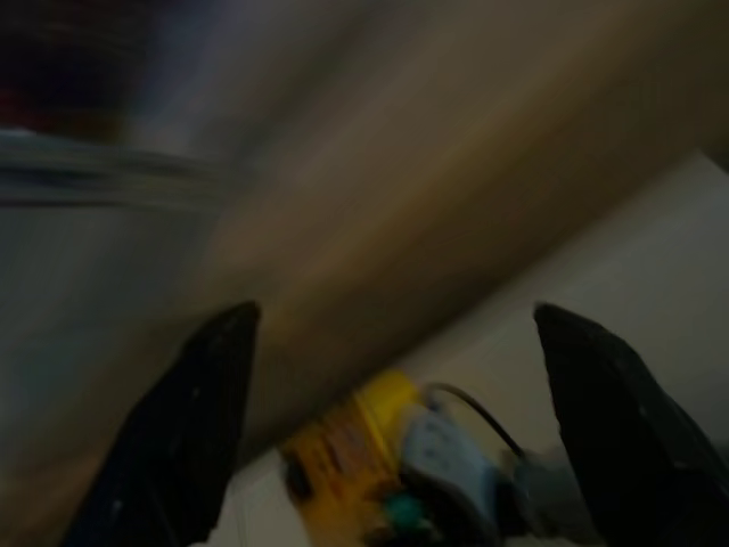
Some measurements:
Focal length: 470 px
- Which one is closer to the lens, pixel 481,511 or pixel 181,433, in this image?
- pixel 181,433
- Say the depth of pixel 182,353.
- 8.3 cm
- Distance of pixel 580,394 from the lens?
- 8.8 cm
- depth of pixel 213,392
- 8.0 cm
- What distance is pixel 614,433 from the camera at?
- 7.5 cm
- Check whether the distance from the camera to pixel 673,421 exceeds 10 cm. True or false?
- false
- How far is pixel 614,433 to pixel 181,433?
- 6.9 cm
